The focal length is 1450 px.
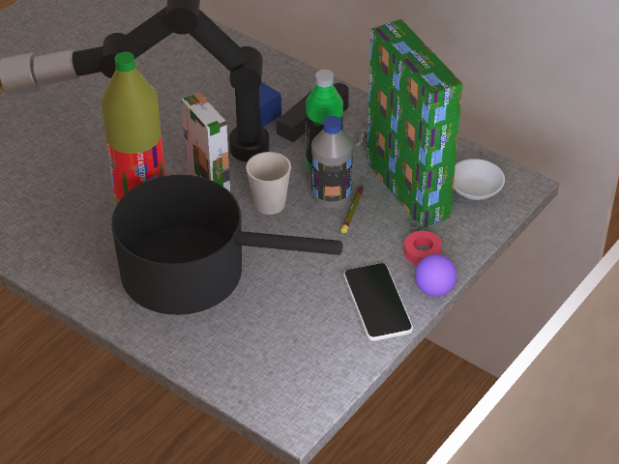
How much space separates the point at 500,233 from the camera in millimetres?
2373

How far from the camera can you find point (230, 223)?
7.604 feet

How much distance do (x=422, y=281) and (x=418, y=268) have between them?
0.076ft

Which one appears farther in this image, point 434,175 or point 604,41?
point 604,41

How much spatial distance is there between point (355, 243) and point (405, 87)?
0.904ft

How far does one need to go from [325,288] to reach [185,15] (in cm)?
48.3

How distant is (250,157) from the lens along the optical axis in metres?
2.484

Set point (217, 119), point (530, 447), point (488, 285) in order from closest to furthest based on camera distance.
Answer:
point (530, 447) → point (217, 119) → point (488, 285)

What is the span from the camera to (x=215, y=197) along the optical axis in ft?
7.588

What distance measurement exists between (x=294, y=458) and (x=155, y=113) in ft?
1.928

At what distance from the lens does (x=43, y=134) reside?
255.0cm

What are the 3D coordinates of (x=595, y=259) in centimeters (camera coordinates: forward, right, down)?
(283.7, 56.0, 5.4)

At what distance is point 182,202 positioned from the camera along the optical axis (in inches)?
92.26

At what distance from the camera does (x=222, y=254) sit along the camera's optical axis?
7.208 feet

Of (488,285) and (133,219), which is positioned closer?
(133,219)

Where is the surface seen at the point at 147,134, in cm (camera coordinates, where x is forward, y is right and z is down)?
(226.7, -25.4, -15.2)

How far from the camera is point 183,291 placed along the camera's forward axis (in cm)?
221.0
